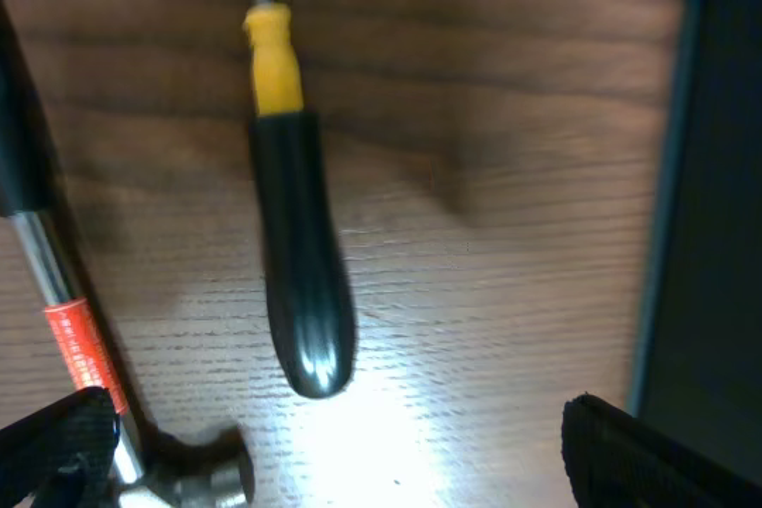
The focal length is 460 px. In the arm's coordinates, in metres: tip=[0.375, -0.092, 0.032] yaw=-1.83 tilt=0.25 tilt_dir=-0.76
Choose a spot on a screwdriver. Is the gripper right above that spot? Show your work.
Screwdriver: at (308, 291)
Where the gripper would land: (326, 360)
Offset right in the image ~ -0.004 m
Offset up in the image ~ 0.019 m
Image right, in the arm's axes = (cos(yaw), sin(yaw)) = (cos(-1.83), sin(-1.83)) = (-0.256, -0.967)
Image up, in the arm's axes = (-sin(yaw), cos(yaw)) = (0.967, -0.256)
Move = offset right * image right + offset up * image up = -0.004 * (-0.256, -0.967) + 0.019 * (0.967, -0.256) = (0.019, -0.001) m
New position = tip + move = (0.375, -0.092) + (0.019, -0.001) = (0.394, -0.093) m
Length of the move = sqrt(0.019**2 + (-0.001)**2) = 0.019 m
Lined up (within 0.02 m)? 0.019 < 0.02, so yes
